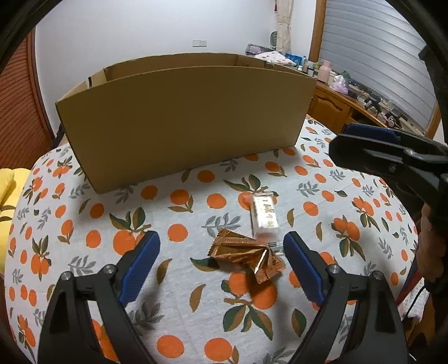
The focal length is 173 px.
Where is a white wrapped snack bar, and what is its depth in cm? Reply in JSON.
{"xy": [265, 217], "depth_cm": 15.4}
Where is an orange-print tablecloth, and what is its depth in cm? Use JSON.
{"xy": [179, 294], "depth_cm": 11.4}
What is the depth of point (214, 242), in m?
0.139
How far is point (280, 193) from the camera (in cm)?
19.6
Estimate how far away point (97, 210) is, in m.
0.156
